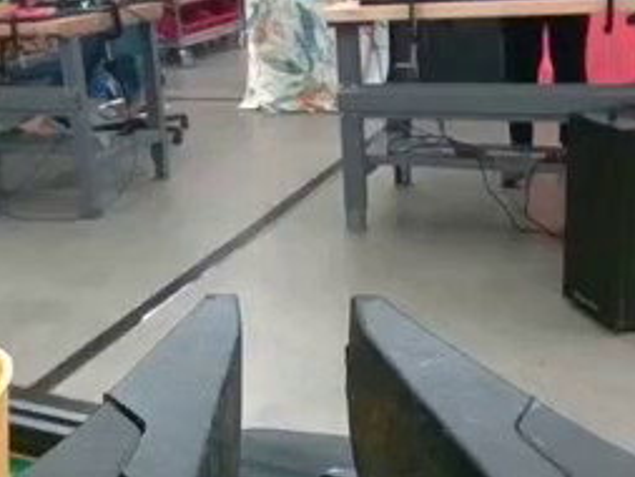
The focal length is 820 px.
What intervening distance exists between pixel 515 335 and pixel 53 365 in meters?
1.276

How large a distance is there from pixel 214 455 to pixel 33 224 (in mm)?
3338

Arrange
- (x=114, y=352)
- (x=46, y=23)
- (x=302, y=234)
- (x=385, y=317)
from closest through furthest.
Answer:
(x=385, y=317) < (x=114, y=352) < (x=46, y=23) < (x=302, y=234)

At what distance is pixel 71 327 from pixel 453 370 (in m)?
2.429

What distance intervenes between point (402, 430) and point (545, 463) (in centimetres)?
1.9

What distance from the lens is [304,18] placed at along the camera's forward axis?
12.866 feet

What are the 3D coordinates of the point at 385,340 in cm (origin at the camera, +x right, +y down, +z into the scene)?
(0.7, 1.1, 9.3)

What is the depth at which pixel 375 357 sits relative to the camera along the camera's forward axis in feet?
0.299

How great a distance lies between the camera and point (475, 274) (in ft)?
8.916

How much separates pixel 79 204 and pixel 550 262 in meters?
1.884

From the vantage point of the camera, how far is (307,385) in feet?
6.883

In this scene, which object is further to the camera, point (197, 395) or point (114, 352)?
point (114, 352)

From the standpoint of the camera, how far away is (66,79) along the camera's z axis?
2.881 meters

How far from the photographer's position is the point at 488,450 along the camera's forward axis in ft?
0.225

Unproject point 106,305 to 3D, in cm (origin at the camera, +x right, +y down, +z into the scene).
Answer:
(-66.9, 21.0, 252.3)

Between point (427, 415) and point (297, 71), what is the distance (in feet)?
13.513

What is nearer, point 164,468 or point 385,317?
point 164,468

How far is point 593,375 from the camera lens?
2132 mm

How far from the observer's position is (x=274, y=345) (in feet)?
7.538

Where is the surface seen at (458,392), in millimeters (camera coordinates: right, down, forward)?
(13, 15, 79)

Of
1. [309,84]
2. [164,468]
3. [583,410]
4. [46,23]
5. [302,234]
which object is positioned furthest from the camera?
[309,84]

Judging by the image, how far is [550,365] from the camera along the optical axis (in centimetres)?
218.8

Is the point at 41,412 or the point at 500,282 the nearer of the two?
the point at 41,412
